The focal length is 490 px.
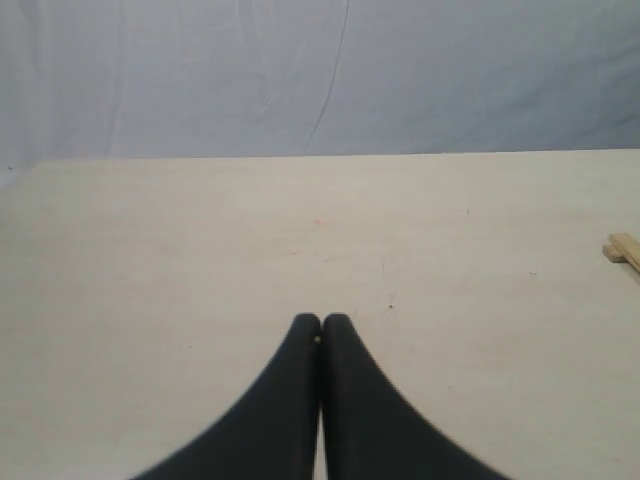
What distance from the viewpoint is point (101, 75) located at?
29.05 inches

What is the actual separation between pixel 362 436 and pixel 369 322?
1.096 ft

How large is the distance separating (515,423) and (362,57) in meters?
0.568

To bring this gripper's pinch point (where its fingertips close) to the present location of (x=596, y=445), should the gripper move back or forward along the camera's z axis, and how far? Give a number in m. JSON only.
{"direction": "forward", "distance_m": 0.178}

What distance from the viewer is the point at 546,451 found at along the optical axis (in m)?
0.297

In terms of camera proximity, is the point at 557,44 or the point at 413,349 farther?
the point at 557,44

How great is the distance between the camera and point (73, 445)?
31.4cm

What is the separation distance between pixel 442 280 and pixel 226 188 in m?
0.305

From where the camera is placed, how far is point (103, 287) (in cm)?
45.3

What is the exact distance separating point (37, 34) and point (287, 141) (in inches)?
15.22

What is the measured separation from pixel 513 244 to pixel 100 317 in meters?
0.383

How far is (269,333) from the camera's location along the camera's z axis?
39.1cm

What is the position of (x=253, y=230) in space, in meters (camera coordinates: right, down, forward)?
(-0.070, 0.014, 0.528)

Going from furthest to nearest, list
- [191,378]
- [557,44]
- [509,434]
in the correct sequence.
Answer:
[557,44], [191,378], [509,434]

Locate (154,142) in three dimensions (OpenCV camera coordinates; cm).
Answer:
(-25.9, -11.9, 78.2)

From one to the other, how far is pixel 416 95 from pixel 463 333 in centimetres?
47.4

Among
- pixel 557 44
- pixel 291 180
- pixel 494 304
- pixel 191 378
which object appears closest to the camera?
pixel 191 378

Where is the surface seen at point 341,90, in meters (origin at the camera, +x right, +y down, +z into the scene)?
(0.036, -0.196, 0.760)

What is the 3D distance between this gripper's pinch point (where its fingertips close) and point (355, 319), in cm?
28.7

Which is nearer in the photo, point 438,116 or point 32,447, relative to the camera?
point 32,447

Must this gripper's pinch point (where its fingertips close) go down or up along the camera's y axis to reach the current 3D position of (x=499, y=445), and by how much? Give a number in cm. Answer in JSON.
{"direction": "down", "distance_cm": 10.6}

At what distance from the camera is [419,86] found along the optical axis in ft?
2.484

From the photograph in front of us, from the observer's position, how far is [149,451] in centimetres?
30.8

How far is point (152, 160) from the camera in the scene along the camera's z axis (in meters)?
0.716

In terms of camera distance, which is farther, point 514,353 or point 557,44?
point 557,44

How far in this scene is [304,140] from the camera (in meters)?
0.791

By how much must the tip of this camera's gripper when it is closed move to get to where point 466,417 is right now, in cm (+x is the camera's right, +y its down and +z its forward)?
(9.4, 9.6, 19.9)
